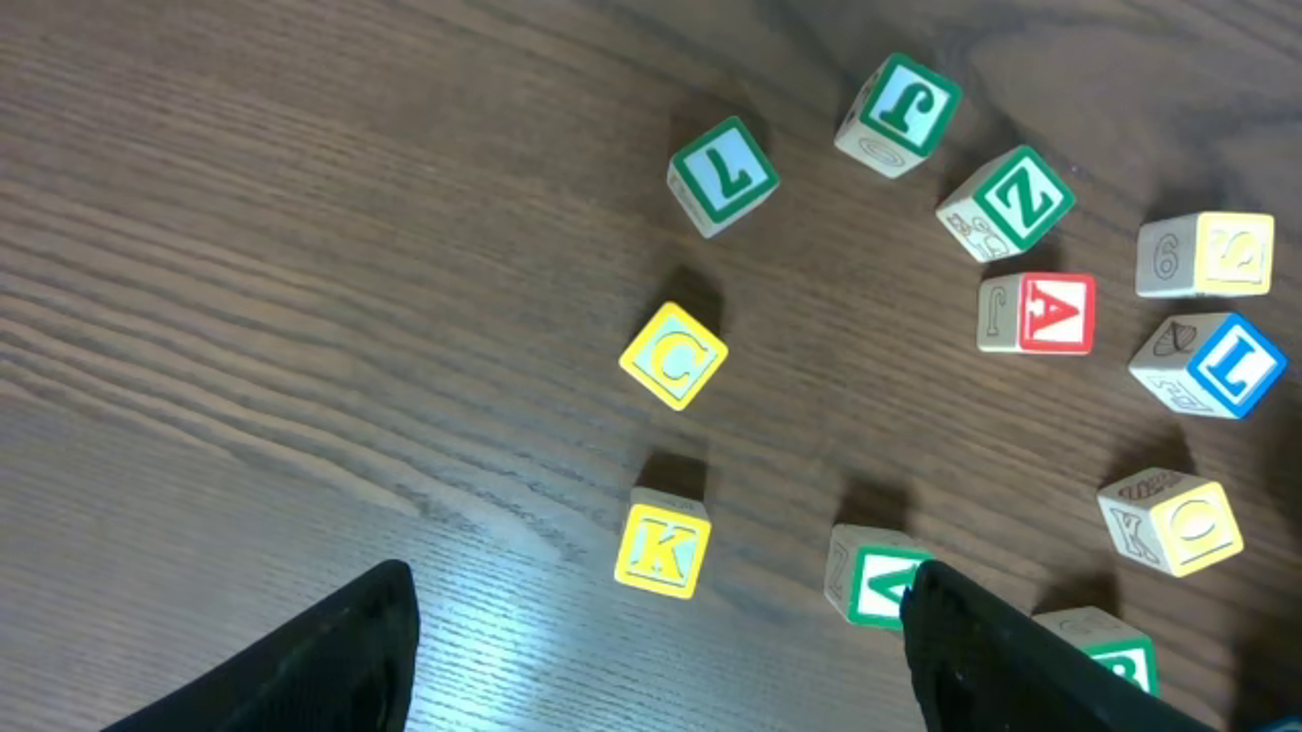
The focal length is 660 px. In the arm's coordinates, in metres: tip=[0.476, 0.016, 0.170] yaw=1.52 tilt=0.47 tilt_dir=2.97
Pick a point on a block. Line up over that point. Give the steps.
Block: at (1209, 364)
Spot straight below the gripper: (627, 452)
Error right in the picture ≈ 0.220 m
Error up in the picture ≈ 0.037 m
Picture right, in the arm's axes = (cos(yaw), sin(yaw)) = (cos(1.52), sin(1.52)) = (0.051, 0.999)
Picture up, in the arm's axes = (-sin(yaw), cos(yaw)) = (-0.999, 0.051)
Move = error right · picture right + error up · picture up = 0.220 · (0.051, 0.999) + 0.037 · (-0.999, 0.051) = (-0.026, 0.222) m
New position = tip + move = (0.476, 0.016) + (-0.026, 0.222) = (0.450, 0.238) m
Distance to move = √((-0.026)² + 0.222²) = 0.224 m
Lined up already (within 0.02 m)? 0.224 ≥ 0.02, so no
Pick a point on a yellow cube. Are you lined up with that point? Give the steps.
Yellow cube: at (676, 354)
Spot straight below the gripper: (627, 452)
Error right in the picture ≈ 0.017 m
Error up in the picture ≈ 0.039 m
Picture right, in the arm's axes = (cos(yaw), sin(yaw)) = (cos(1.52), sin(1.52)) = (0.051, 0.999)
Picture up, in the arm's axes = (-sin(yaw), cos(yaw)) = (-0.999, 0.051)
Move = error right · picture right + error up · picture up = 0.017 · (0.051, 0.999) + 0.039 · (-0.999, 0.051) = (-0.038, 0.019) m
New position = tip + move = (0.476, 0.016) + (-0.038, 0.019) = (0.438, 0.035) m
Distance to move = √((-0.038)² + 0.019²) = 0.042 m
Lined up (within 0.02 m)? 0.042 ≥ 0.02, so no
